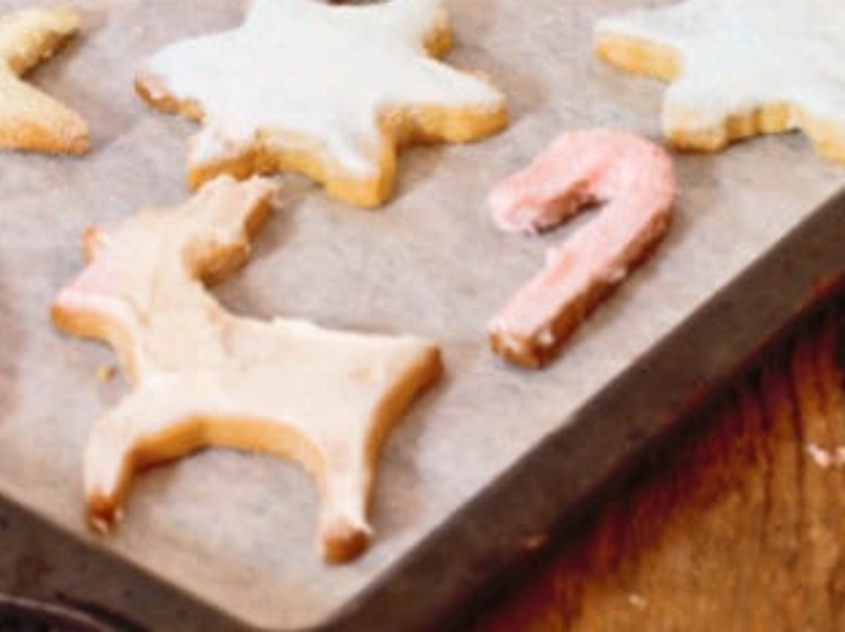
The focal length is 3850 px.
Estimate the camera's range to the pink iced cookie seen at x=587, y=249. Give it in cm. Roughly is fine. Number only.
Answer: 86
Could you estimate how far the reindeer-shaped cookie seen at x=230, y=363 is from the camera, in cm? Roughly is fine. Number only.
Answer: 84
the depth at the star-shaped cookie seen at x=322, y=90, in cm? Roughly is fine. Number only.
Answer: 92
So how far away from us is the surface at x=649, y=71 in this picture, in cm? Roughly is fine. Number only.
Answer: 93
Say the depth of the surface at x=681, y=76. Give it in cm. Roughly is fine. Number only.
Answer: 92
How far is the surface at x=190, y=17 located from the pink iced cookie seen at x=587, y=249, in cm? Roughly is fine. Number only.
Answer: 14
Range to the surface at x=190, y=17, in cm? Roughly is fine. Number only.
Answer: 96
